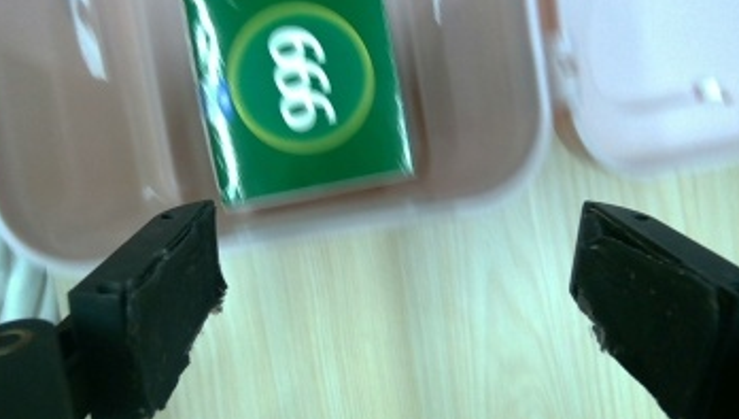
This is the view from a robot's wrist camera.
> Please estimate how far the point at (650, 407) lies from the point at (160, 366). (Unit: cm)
They're about 31.9 cm apart.
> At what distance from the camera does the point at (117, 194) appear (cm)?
The depth is 22.4 cm.
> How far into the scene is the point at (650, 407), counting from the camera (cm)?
Roughly 29.4 cm from the viewpoint.
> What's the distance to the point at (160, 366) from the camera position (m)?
Somewhere near 0.072 m.
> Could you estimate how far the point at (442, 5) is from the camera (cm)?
24.5 cm or so.
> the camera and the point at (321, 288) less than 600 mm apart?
Yes.
